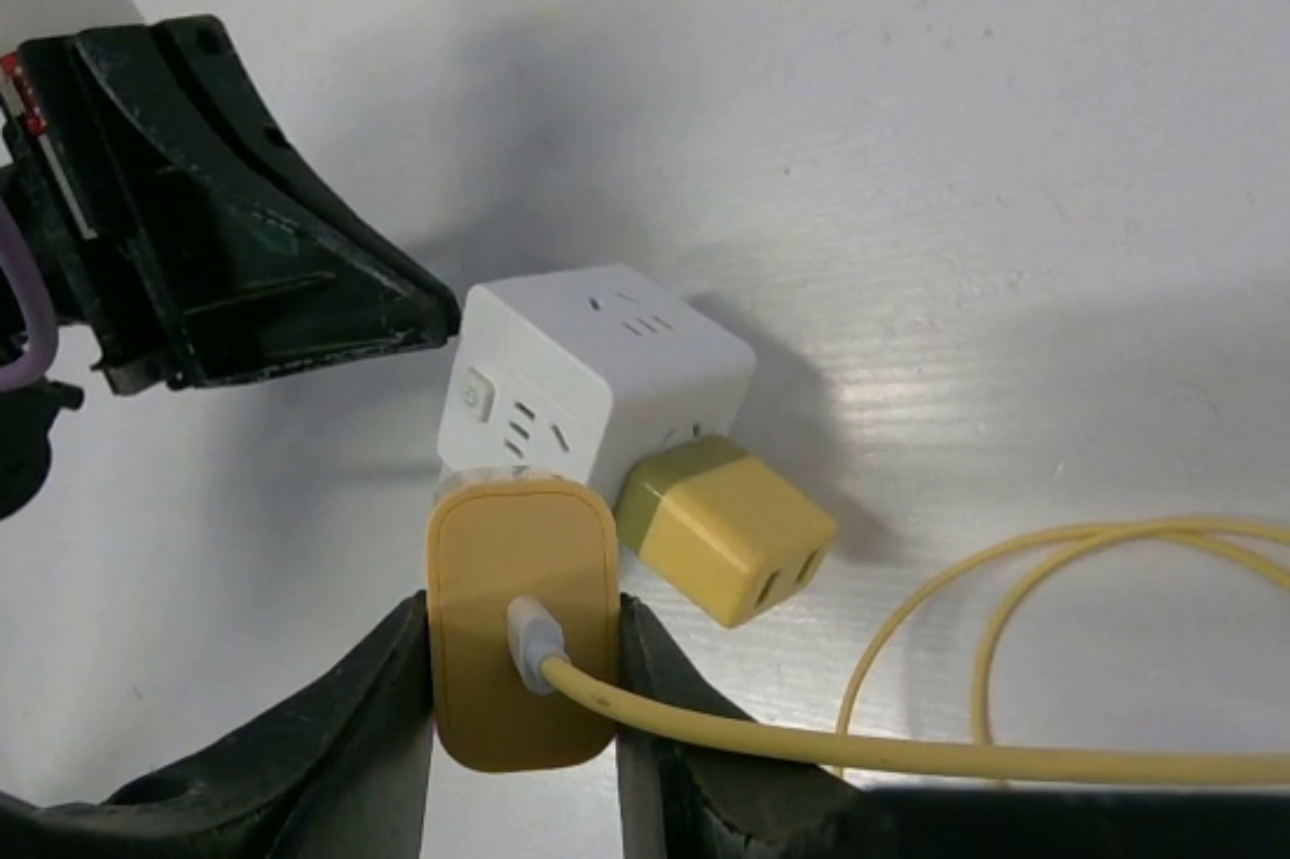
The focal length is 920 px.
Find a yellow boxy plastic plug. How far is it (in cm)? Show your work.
Pixel: (715, 523)
Opposite edges: (641, 462), (798, 588)
Span in pixels = sqrt((798 - 641)^2 + (588 - 462)^2) = 201 px
Physical span: about 5.3 cm
Distance from the camera = focal length * physical span / span in pixels = 920 * 5.3 / 201 = 24.3 cm
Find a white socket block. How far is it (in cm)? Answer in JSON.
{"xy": [584, 373], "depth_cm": 22.5}
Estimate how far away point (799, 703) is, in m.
0.278
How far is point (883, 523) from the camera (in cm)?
26.4
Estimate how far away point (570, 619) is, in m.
0.137
